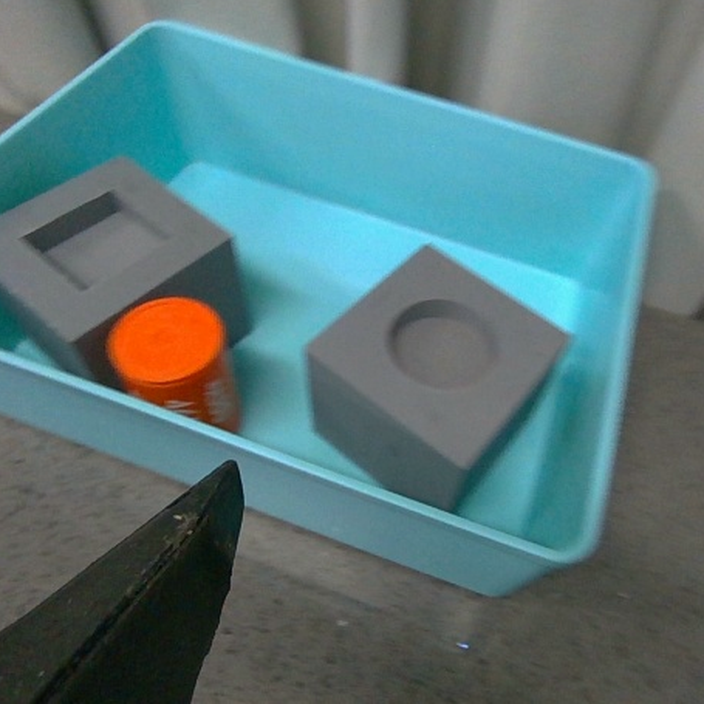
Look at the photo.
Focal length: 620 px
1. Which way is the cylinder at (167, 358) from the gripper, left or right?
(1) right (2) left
2
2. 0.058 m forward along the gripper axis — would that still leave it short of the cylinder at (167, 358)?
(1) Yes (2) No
1
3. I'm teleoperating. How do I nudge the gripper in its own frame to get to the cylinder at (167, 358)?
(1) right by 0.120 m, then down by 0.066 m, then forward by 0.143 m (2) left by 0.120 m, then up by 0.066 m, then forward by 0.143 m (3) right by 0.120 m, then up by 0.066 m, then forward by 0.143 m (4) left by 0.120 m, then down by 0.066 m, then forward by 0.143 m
4
